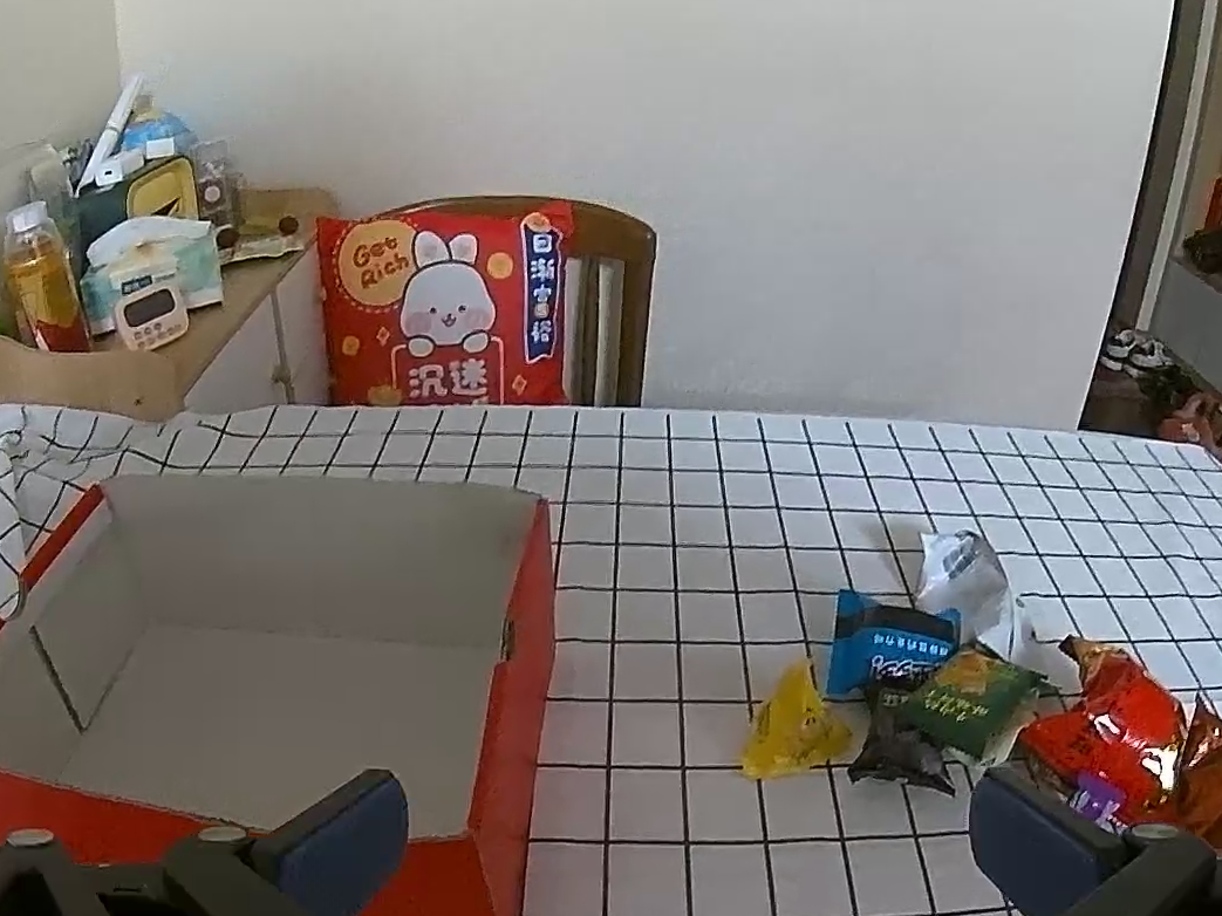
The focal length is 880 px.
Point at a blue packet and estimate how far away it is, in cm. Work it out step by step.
Location: (898, 646)
Endpoints: (833, 642), (947, 659)
Size in the image = sqrt((947 - 833)^2 + (659 - 642)^2) = 115 px
Real size: about 6.3 cm
Depth = focal length * real size / size in the image = 880 * 6.3 / 115 = 48.2 cm
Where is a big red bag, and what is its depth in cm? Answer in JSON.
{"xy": [442, 307], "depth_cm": 107.9}
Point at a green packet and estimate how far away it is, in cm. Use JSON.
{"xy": [976, 694], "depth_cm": 42.3}
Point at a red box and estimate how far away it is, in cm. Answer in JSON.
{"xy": [207, 651], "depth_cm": 46.2}
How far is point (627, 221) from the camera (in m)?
1.120
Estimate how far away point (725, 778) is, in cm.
43.1
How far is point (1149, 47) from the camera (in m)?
1.050
